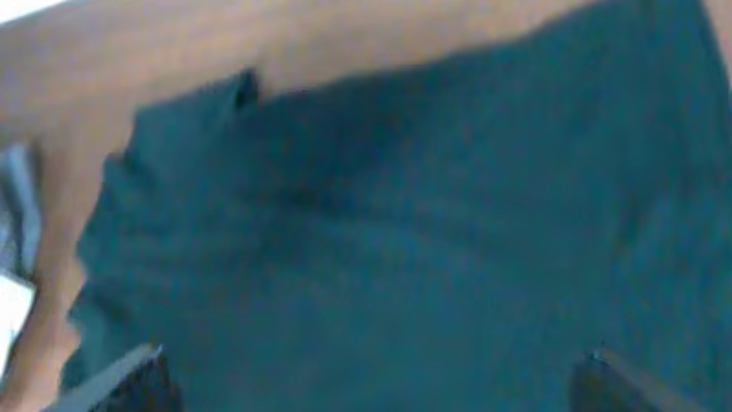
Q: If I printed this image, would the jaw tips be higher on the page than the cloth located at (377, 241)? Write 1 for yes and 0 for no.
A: 0
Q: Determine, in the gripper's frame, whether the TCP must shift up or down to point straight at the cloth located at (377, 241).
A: Down
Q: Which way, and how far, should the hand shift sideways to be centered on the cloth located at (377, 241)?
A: Right by 4 millimetres
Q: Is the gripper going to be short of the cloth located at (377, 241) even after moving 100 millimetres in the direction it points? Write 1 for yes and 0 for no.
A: 1
